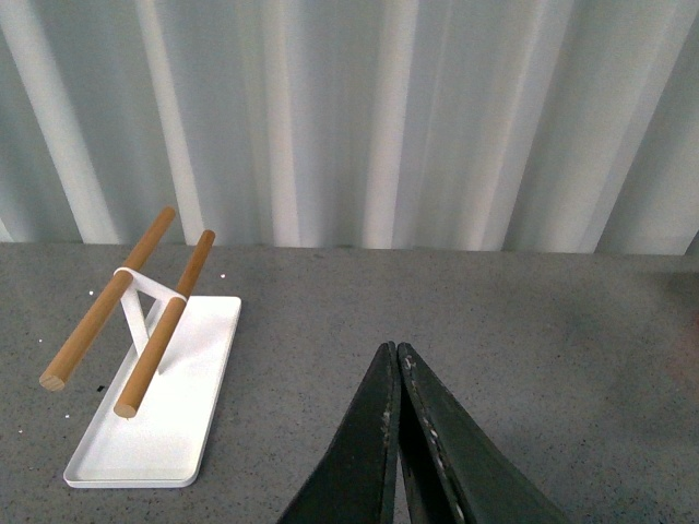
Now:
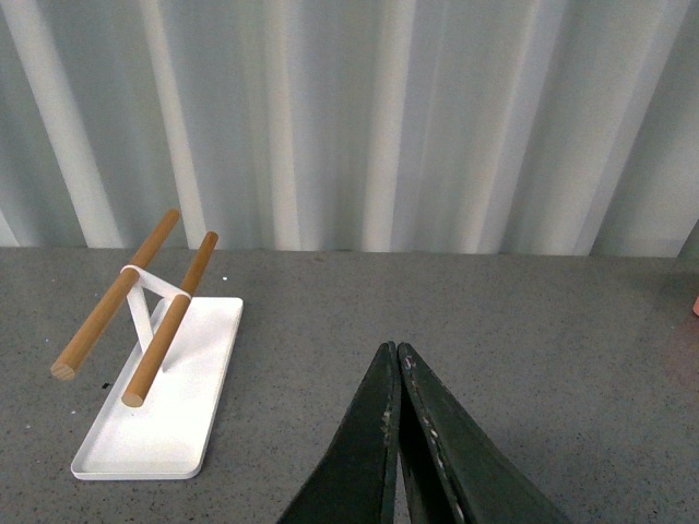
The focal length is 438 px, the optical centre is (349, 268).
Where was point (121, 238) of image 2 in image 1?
[117, 234]
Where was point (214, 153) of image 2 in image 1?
[212, 148]
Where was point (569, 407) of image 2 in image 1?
[574, 412]
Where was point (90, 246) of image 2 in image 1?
[85, 241]
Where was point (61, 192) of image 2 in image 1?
[56, 187]
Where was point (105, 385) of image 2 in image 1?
[100, 388]
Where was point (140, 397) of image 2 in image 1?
[133, 408]
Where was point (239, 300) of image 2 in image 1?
[237, 299]
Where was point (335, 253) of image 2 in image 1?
[336, 250]
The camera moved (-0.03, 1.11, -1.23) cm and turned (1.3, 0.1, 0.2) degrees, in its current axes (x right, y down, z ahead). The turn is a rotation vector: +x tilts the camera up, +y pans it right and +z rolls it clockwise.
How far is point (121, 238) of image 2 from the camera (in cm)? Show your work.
Same point in image 1: (117, 234)
Lens distortion: small
With the camera's turn undone = (117, 234) rotated by (-1.3, -0.1, -0.2) degrees = (116, 245)
Disparity in y = 245 − 238 = 7 px, too small to triangulate
Depth by eye ≈ 67.3 cm
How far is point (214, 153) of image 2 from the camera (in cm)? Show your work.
Same point in image 1: (212, 148)
Lens distortion: small
With the camera's turn undone = (212, 148) rotated by (-1.3, -0.1, -0.2) degrees = (212, 159)
Disparity in y = 159 − 153 = 6 px, too small to triangulate
Depth by eye ≈ 61.1 cm
